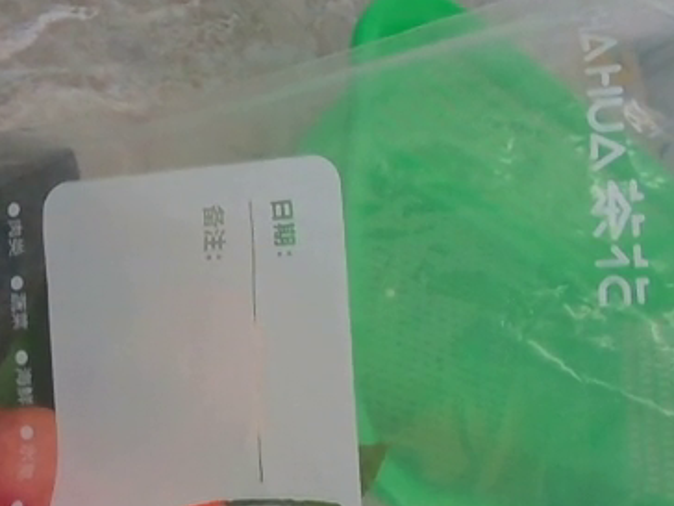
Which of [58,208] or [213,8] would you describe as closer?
[58,208]

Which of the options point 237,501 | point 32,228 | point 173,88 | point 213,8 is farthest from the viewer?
point 213,8

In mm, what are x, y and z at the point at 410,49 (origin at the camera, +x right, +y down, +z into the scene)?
(34, -95, 352)

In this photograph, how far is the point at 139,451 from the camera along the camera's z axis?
165 millimetres

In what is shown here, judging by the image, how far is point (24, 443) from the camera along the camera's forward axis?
0.173 m

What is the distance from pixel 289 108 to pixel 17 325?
27.3 cm

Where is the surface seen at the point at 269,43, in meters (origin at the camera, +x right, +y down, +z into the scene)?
(-0.041, -0.123, 0.437)

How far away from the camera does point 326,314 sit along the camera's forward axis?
16.4 centimetres

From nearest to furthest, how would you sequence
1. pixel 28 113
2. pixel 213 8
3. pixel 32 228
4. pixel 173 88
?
pixel 32 228 → pixel 28 113 → pixel 173 88 → pixel 213 8

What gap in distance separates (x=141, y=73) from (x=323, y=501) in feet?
0.896

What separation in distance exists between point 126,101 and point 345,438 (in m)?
0.251

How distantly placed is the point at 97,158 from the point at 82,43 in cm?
6.0

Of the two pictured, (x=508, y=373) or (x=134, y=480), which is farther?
(x=508, y=373)

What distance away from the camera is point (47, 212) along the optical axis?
0.178 metres

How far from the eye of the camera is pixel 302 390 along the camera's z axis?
0.162m

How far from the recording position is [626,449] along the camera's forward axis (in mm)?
333

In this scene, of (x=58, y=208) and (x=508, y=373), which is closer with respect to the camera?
(x=58, y=208)

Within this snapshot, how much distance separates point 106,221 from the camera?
0.568 feet

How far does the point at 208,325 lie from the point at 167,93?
23.8 cm

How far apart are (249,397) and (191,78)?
264 mm

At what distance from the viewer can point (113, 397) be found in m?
0.168

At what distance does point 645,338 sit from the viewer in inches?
13.78

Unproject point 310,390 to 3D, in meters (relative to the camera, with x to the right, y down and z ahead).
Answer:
(-0.006, 0.031, 0.162)
